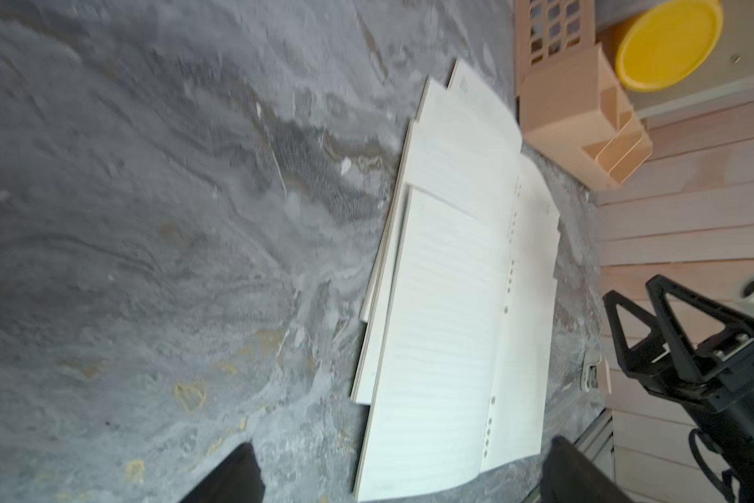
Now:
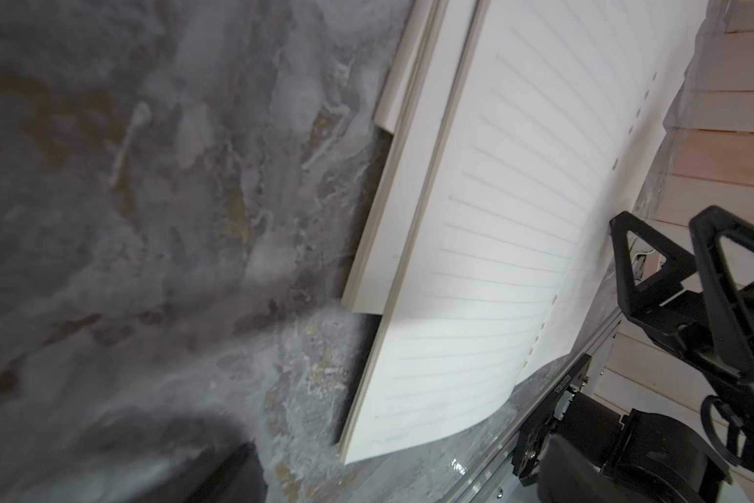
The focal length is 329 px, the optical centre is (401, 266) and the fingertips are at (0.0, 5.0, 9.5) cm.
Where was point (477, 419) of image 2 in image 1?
[453, 483]
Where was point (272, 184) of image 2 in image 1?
[322, 348]
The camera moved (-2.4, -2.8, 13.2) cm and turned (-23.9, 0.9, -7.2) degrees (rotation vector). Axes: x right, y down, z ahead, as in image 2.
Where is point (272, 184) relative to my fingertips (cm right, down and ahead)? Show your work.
Match in image 1: (322, 348)
Lens distortion: small
Corrected for the turn = (322, 348) rotated by (23.9, -0.9, 7.2) degrees = (316, 198)
Parallax in x = 316 - 272 = 44 px
Pixels from centre = 316 - 401 = -85 px
Depth = (focal length * move right - pixels from centre * move ahead) / parallax = (329 * (-2.4) - (-85) * 13.2) / 44 = (-789.6 - (-1122)) / 44 = 332.4 / 44 = 7.6 cm
Right of the camera = (x - centre x) * depth / focal length = (272 - 401) * 7.6 / 329 = -3.0 cm
Down from the camera = (y - centre y) * depth / focal length = (184 - 266) * 7.6 / 329 = -1.9 cm
Offset = (right, down, depth) - fingertips = (-3.0, -1.9, 7.6) - (0.0, 5.0, 9.5) = (-3.0, -6.9, -1.9) cm
Between the fingers? no
